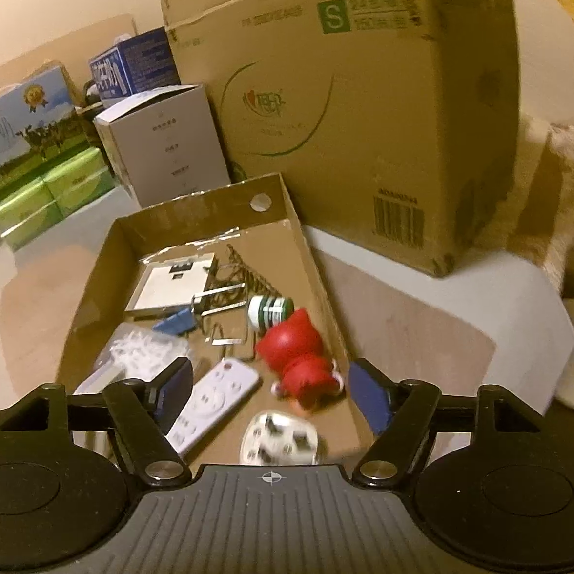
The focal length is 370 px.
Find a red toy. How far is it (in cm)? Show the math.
Position in the image: (292, 345)
Edges: (275, 325), (317, 403)
Size in the image = √((317 - 275)² + (403 - 325)²) = 89 px
Actual size ≈ 6.5 cm
Distance = focal length · actual size / size in the image = 370 · 6.5 / 89 = 27.0 cm
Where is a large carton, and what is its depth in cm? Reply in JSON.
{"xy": [368, 81], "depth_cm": 25.1}
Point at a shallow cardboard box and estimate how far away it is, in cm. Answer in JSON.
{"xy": [270, 242], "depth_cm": 41.8}
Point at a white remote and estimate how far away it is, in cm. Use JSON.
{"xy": [221, 390], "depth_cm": 26.8}
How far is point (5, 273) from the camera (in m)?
0.542
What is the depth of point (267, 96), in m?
0.349
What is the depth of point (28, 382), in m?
0.328
